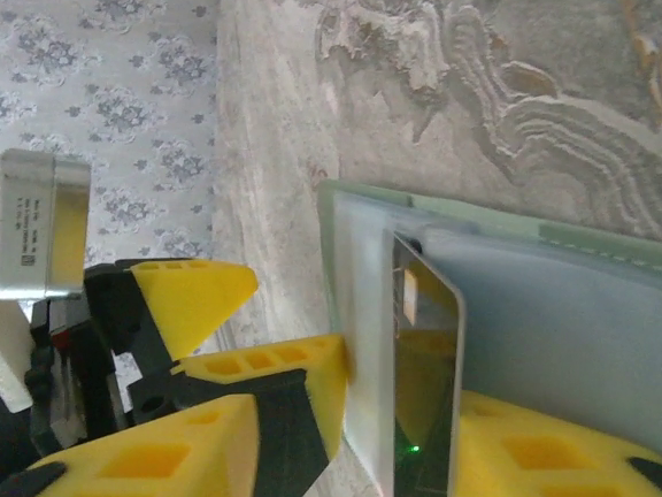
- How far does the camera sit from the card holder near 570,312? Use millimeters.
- 77 millimeters
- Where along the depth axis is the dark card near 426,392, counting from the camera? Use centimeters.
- 10.1 centimeters
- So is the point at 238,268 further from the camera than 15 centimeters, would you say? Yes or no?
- Yes
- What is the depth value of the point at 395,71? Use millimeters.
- 138 millimeters
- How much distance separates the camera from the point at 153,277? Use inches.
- 8.8 inches
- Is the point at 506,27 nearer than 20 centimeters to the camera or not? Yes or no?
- Yes
